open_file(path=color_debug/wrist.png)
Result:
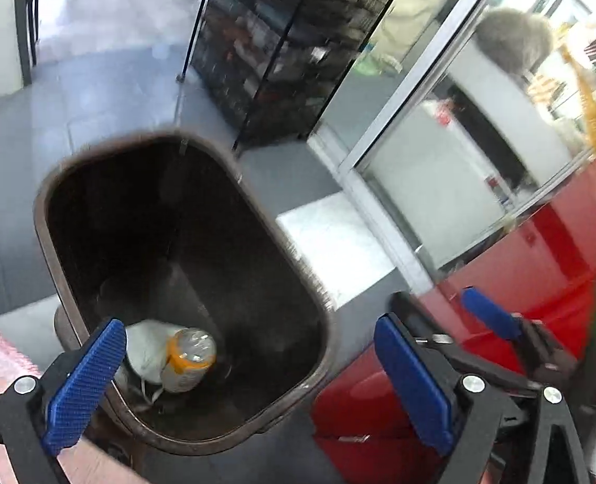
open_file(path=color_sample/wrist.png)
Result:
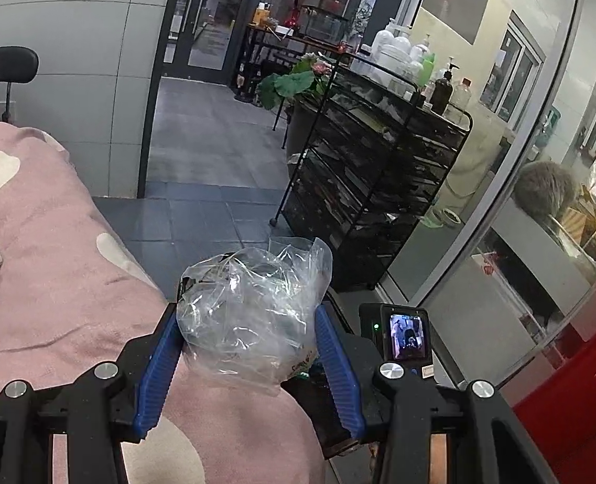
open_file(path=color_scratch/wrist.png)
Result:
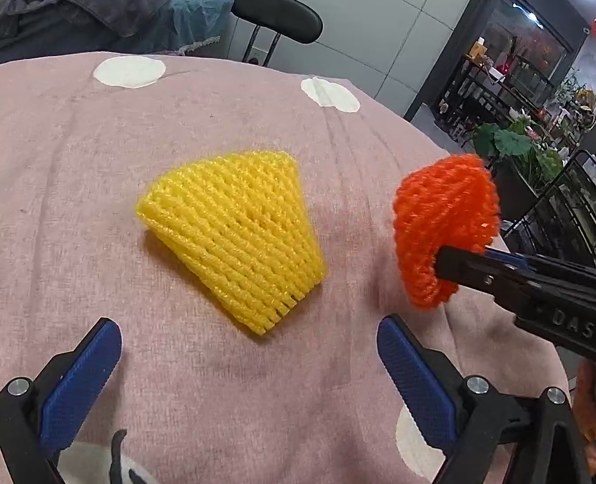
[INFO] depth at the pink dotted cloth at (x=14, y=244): 116mm
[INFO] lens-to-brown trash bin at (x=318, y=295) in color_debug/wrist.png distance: 297mm
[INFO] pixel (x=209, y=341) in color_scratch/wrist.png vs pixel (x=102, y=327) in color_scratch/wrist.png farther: pixel (x=209, y=341) in color_scratch/wrist.png
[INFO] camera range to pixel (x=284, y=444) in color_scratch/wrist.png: 127mm
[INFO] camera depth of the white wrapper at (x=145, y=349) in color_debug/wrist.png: 447mm
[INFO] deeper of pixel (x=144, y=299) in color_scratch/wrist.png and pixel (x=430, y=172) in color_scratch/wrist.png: pixel (x=430, y=172) in color_scratch/wrist.png
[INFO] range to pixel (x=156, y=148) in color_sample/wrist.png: 2071mm
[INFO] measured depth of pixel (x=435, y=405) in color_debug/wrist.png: 69mm
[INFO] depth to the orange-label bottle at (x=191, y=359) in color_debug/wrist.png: 366mm
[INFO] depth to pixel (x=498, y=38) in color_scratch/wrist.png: 2902mm
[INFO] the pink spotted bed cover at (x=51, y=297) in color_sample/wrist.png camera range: 165mm
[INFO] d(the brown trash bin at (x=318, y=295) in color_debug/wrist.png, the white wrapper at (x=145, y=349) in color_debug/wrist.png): 319mm
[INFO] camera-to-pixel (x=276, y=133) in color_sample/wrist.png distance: 3070mm
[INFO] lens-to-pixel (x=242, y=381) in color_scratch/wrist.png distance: 136mm
